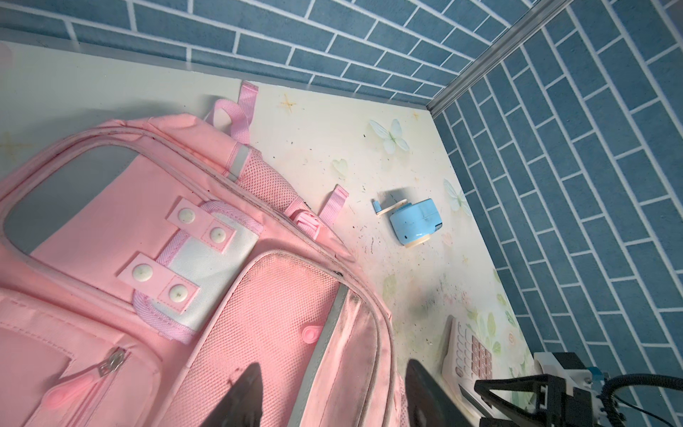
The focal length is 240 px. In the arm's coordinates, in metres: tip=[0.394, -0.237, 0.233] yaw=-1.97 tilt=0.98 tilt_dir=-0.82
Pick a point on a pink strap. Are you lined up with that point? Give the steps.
Pink strap: pixel (333, 206)
Spot straight below the gripper: (241, 353)
Gap right in the picture ≈ 0.134 m
Gap up in the picture ≈ 0.201 m
Picture right, in the arm's axes = (cos(yaw), sin(yaw)) = (cos(-1.97), sin(-1.97)) = (-0.389, -0.921)
Picture up, in the arm's axes = (-sin(yaw), cos(yaw)) = (0.921, -0.389)
Move = gap right × picture right + gap up × picture up = 0.134 × (-0.389, -0.921) + 0.201 × (0.921, -0.389) = (0.133, -0.202) m
New position = tip + move = (0.394, -0.237) + (0.133, -0.202) = (0.527, -0.439) m
Length of the move = √(0.133² + (-0.202)²) = 0.242 m
Lined up (within 0.02 m)? 0.242 ≥ 0.02, so no
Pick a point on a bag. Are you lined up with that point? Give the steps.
Bag: pixel (176, 273)
Spot straight below the gripper: (241, 353)
Gap right in the picture ≈ -0.062 m
Gap up in the picture ≈ 0.063 m
Picture right, in the arm's axes = (cos(yaw), sin(yaw)) = (cos(-1.97), sin(-1.97)) = (-0.389, -0.921)
Picture up, in the arm's axes = (-sin(yaw), cos(yaw)) = (0.921, -0.389)
Move = gap right × picture right + gap up × picture up = -0.062 × (-0.389, -0.921) + 0.063 × (0.921, -0.389) = (0.082, 0.033) m
New position = tip + move = (0.394, -0.237) + (0.082, 0.033) = (0.476, -0.204) m
Length of the move = √(0.082² + 0.033²) = 0.088 m
Lined up (within 0.02 m)? 0.088 ≥ 0.02, so no
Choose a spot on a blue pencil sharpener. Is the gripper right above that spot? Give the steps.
Blue pencil sharpener: pixel (416, 220)
Spot straight below the gripper: (241, 353)
Gap right in the picture ≈ 0.274 m
Gap up in the picture ≈ 0.189 m
Picture right, in the arm's axes = (cos(yaw), sin(yaw)) = (cos(-1.97), sin(-1.97)) = (-0.389, -0.921)
Picture up, in the arm's axes = (-sin(yaw), cos(yaw)) = (0.921, -0.389)
Move = gap right × picture right + gap up × picture up = 0.274 × (-0.389, -0.921) + 0.189 × (0.921, -0.389) = (0.067, -0.326) m
New position = tip + move = (0.394, -0.237) + (0.067, -0.326) = (0.461, -0.563) m
Length of the move = √(0.067² + (-0.326)²) = 0.333 m
Lined up (within 0.02 m)? 0.333 ≥ 0.02, so no
